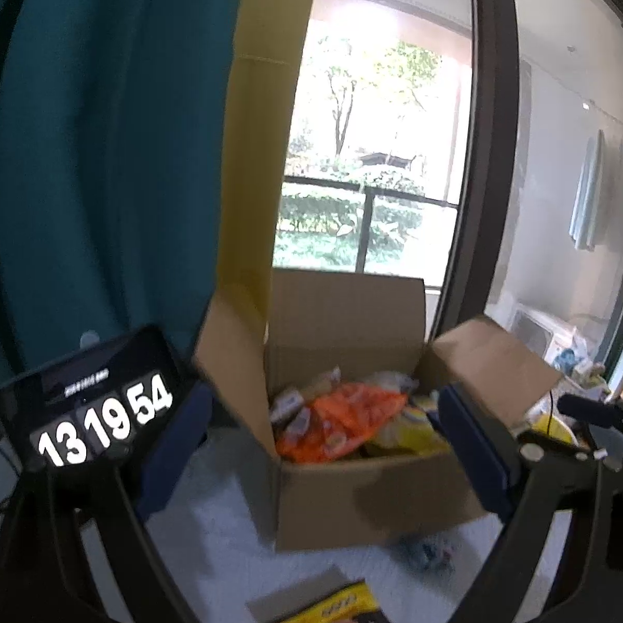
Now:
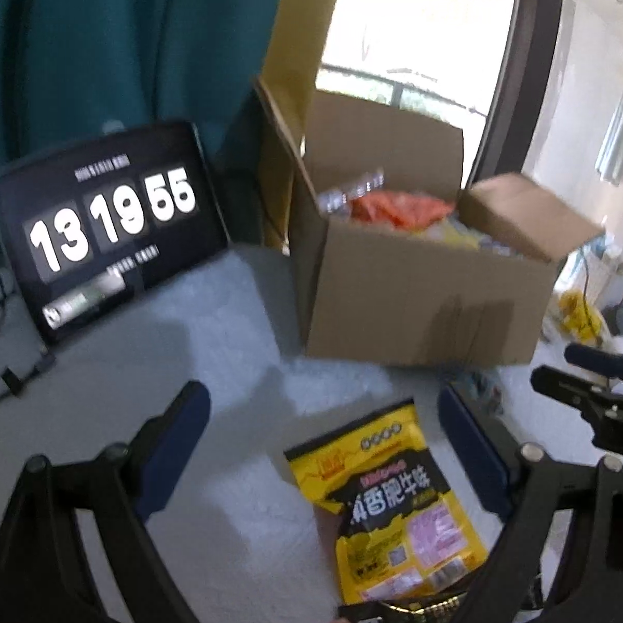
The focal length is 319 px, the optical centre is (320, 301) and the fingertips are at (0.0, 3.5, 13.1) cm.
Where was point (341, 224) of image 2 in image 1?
[291, 471]
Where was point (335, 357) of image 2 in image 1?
[301, 549]
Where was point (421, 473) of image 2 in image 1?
out of view
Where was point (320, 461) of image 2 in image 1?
out of view
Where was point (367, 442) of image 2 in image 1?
[327, 610]
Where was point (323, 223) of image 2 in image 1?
[276, 468]
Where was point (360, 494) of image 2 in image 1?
out of view
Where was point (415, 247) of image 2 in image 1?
[358, 475]
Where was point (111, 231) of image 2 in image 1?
[103, 438]
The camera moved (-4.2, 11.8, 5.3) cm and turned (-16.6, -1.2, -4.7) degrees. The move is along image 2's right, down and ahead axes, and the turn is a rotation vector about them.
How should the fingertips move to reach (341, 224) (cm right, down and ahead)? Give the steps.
In image 1: (291, 471)
Lens distortion: too large to triangulate
Depth by eye ≈ 21.7 cm
Right of the camera ≈ 1.5 cm
Down from the camera ≈ -5.4 cm
Offset = (right, down, depth) - fingertips = (1.5, -5.4, 21.7) - (0.0, 3.5, 13.1) = (1.5, -8.9, 8.6) cm
Between the fingers? no
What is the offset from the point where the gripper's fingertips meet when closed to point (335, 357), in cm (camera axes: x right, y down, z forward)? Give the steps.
In image 1: (301, 549)
Lens distortion: too large to triangulate
Depth by eye ≈ 25.1 cm
Right of the camera = (x - centre x) * depth / focal length = (335 - 320) * 25.1 / 319 = 1.2 cm
Down from the camera = (y - centre y) * depth / focal length = (357 - 301) * 25.1 / 319 = 4.4 cm
Offset = (right, down, depth) - fingertips = (1.2, 4.4, 25.1) - (0.0, 3.5, 13.1) = (1.2, 0.9, 12.0) cm
Between the fingers? no
